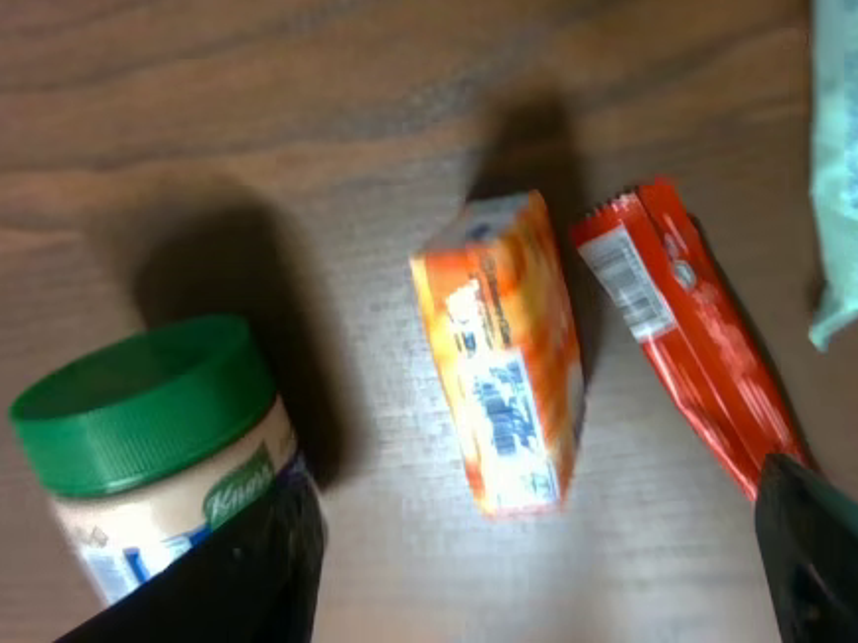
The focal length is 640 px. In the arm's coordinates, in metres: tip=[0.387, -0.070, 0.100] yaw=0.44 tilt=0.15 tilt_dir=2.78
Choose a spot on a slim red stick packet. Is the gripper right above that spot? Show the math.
Slim red stick packet: pixel (640, 245)
Spot straight below the gripper: (552, 342)
Gap right in the picture: about 0.022 m
Gap up in the picture: about 0.015 m
Picture right, in the arm's axes = (cos(yaw), sin(yaw)) = (cos(0.44), sin(0.44)) = (0.905, 0.426)
Picture up, in the arm's axes = (-sin(yaw), cos(yaw)) = (-0.426, 0.905)
Move = gap right * picture right + gap up * picture up = 0.022 * (0.905, 0.426) + 0.015 * (-0.426, 0.905) = (0.014, 0.023) m
Goal = tip + move = (0.387, -0.070) + (0.014, 0.023) = (0.401, -0.047) m
Length of the move = sqrt(0.014^2 + 0.023^2) = 0.027 m
Lined up (within 0.02 m)? 0.027 >= 0.02, so no
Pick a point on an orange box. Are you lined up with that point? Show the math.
Orange box: pixel (486, 275)
Spot straight below the gripper: (552, 342)
Gap right in the picture: about -0.015 m
Gap up in the picture: about 0.020 m
Picture right, in the arm's axes = (cos(yaw), sin(yaw)) = (cos(0.44), sin(0.44)) = (0.905, 0.426)
Picture up, in the arm's axes = (-sin(yaw), cos(yaw)) = (-0.426, 0.905)
Move = gap right * picture right + gap up * picture up = -0.015 * (0.905, 0.426) + 0.020 * (-0.426, 0.905) = (-0.022, 0.012) m
Goal = tip + move = (0.387, -0.070) + (-0.022, 0.012) = (0.365, -0.058) m
Length of the move = sqrt((-0.022)^2 + 0.012^2) = 0.025 m
Lined up (within 0.02 m)? 0.025 >= 0.02, so no
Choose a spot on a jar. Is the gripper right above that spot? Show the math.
Jar: pixel (154, 428)
Spot straight below the gripper: (552, 342)
Gap right in the picture: about -0.102 m
Gap up in the picture: about -0.024 m
Picture right, in the arm's axes = (cos(yaw), sin(yaw)) = (cos(0.44), sin(0.44)) = (0.905, 0.426)
Picture up, in the arm's axes = (-sin(yaw), cos(yaw)) = (-0.426, 0.905)
Move = gap right * picture right + gap up * picture up = -0.102 * (0.905, 0.426) + (-0.024) * (-0.426, 0.905) = (-0.082, -0.065) m
Goal = tip + move = (0.387, -0.070) + (-0.082, -0.065) = (0.305, -0.135) m
Length of the move = sqrt((-0.082)^2 + (-0.065)^2) = 0.105 m
Lined up (within 0.02 m)? 0.105 >= 0.02, so no
